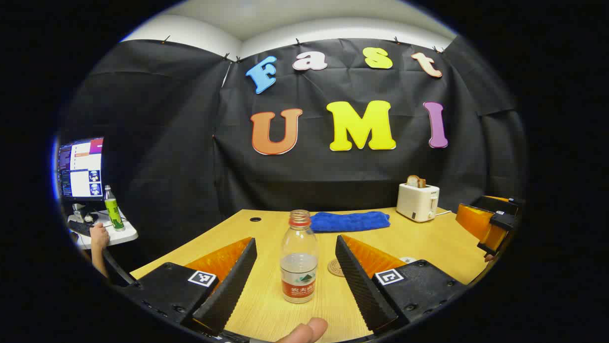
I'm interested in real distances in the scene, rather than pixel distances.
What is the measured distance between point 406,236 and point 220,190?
0.937 metres

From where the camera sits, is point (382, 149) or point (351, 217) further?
point (382, 149)

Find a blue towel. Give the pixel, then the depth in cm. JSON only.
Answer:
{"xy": [349, 221], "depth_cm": 57.1}

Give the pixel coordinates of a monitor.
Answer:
(81,169)

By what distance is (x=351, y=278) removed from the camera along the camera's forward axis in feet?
0.285

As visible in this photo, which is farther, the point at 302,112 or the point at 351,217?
the point at 302,112

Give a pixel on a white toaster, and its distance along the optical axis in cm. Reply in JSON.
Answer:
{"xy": [418, 200], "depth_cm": 52.4}

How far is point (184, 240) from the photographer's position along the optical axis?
0.588 metres

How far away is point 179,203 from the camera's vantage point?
1.977 ft

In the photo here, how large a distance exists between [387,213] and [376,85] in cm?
79.3

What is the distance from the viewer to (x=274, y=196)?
798mm

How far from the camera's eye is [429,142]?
675 mm

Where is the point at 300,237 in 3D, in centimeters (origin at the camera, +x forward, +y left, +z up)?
(18.5, 0.4, -9.5)

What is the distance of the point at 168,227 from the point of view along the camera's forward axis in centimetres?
53.3

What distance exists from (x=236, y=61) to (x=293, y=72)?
521 millimetres

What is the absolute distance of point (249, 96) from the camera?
840 mm

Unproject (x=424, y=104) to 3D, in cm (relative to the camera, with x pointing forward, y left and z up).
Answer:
(66.4, -71.8, 45.4)

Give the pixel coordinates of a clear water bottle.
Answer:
(299, 261)

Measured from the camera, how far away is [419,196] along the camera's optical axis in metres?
0.518

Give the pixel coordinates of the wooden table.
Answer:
(428, 240)

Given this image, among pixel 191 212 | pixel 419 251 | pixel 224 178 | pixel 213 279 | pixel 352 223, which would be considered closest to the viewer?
pixel 213 279

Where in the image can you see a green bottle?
(113, 208)

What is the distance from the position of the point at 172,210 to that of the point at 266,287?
2.200 feet
